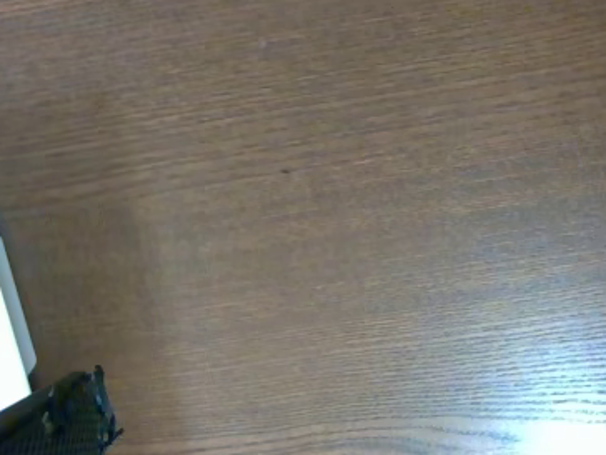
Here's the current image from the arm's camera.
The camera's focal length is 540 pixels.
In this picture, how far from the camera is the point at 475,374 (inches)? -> ~11.7 inches
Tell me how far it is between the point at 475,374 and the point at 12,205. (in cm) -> ~27.9 centimetres
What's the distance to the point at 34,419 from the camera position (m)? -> ~0.081 metres
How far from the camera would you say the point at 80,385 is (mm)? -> ~93 millimetres
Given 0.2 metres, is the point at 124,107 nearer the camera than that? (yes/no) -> no
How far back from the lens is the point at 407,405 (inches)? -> ~12.1 inches
